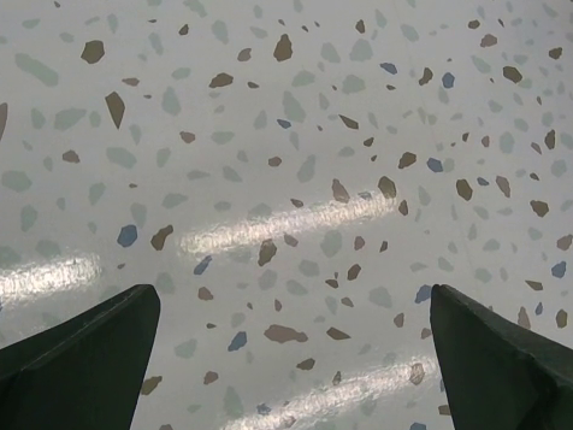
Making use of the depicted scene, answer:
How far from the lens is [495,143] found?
403mm

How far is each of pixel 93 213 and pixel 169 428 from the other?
0.149 metres

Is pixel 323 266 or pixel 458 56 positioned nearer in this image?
pixel 323 266

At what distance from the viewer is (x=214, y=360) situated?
319mm

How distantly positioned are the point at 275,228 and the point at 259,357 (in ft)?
0.299

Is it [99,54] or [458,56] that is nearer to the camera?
[99,54]

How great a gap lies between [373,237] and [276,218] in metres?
0.078

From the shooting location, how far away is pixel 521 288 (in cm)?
38.1

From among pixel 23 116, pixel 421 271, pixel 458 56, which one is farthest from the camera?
pixel 458 56

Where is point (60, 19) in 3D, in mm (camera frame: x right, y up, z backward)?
(-159, 138, -341)

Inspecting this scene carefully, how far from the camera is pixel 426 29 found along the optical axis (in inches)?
16.10

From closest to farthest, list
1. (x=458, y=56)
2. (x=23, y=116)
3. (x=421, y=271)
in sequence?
(x=23, y=116) < (x=421, y=271) < (x=458, y=56)

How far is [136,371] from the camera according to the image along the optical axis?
13.3 cm

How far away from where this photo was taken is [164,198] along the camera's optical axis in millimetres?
333

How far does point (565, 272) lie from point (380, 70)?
0.239 meters

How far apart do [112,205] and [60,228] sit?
0.114 ft

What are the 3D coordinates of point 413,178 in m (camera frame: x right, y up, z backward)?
(0.104, 0.030, -0.378)

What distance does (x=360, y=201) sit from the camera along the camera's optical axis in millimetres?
364

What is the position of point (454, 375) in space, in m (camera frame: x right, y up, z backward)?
(0.044, -0.042, -0.120)

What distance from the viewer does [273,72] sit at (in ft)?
1.209

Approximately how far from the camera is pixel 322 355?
33.5 cm

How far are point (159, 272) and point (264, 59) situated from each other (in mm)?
180

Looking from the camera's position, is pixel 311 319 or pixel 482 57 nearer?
pixel 311 319
